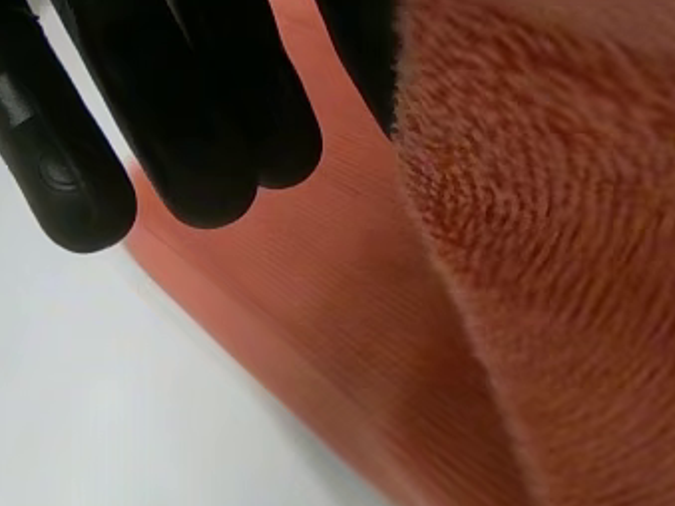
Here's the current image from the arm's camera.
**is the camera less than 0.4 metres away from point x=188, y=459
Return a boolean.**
true

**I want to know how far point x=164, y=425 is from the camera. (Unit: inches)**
10.1 inches

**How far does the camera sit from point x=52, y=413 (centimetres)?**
30.6 centimetres

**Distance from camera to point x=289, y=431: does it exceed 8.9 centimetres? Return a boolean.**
true

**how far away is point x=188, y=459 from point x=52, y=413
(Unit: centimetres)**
9.3 centimetres

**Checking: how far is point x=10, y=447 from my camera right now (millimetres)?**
313 millimetres

